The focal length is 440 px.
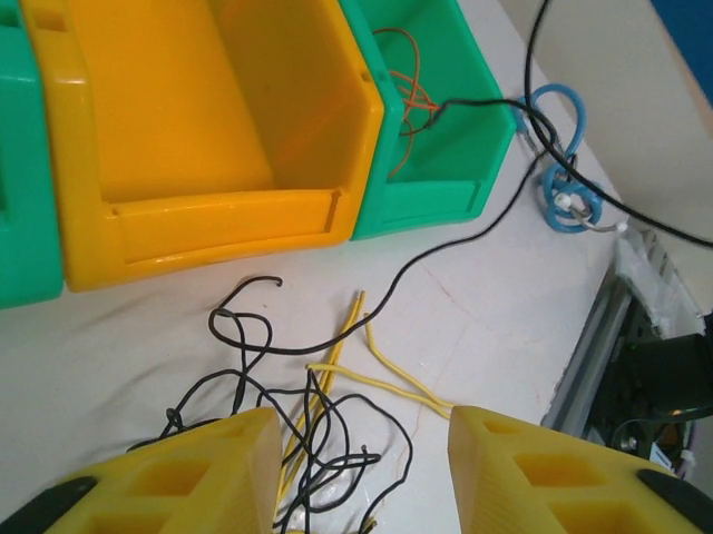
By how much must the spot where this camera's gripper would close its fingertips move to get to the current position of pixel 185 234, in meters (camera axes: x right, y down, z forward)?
(-0.062, -0.046, 0.061)

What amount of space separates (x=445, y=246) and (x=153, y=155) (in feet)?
0.646

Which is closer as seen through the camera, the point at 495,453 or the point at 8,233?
the point at 495,453

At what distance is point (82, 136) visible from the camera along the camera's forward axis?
0.115 metres

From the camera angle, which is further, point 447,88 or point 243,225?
point 447,88

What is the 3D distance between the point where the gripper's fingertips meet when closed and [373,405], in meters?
0.137

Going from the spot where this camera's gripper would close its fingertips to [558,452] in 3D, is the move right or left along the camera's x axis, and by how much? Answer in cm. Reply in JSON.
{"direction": "right", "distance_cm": 3.1}

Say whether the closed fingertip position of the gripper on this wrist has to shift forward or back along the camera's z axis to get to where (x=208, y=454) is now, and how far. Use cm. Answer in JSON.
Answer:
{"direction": "back", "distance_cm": 2.3}

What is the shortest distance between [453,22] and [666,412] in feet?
1.170

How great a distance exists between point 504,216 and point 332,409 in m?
0.248

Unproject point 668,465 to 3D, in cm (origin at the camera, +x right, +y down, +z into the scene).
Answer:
(29.0, 18.6, 40.4)

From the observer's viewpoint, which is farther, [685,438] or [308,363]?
[685,438]

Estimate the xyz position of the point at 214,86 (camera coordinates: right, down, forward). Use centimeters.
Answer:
(-7.6, -9.6, 23.3)

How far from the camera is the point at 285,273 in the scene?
0.733 ft

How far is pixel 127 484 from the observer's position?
0.063 metres

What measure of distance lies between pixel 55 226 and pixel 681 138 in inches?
27.64

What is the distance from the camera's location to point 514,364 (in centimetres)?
31.4

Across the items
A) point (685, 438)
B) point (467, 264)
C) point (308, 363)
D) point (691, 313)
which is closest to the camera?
point (308, 363)

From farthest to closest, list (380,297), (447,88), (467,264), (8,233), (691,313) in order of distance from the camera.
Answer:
1. (691,313)
2. (467,264)
3. (447,88)
4. (380,297)
5. (8,233)

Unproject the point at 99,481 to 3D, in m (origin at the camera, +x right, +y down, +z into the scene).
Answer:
(-0.038, 0.031, 0.063)

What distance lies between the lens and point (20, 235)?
4.65 inches

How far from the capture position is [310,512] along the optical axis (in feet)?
0.612

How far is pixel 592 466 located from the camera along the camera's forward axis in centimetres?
6.5

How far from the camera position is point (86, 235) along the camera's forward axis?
5.08 inches

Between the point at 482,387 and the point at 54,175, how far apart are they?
0.256 metres

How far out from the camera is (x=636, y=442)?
37.2 centimetres

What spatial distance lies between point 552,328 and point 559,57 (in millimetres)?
451
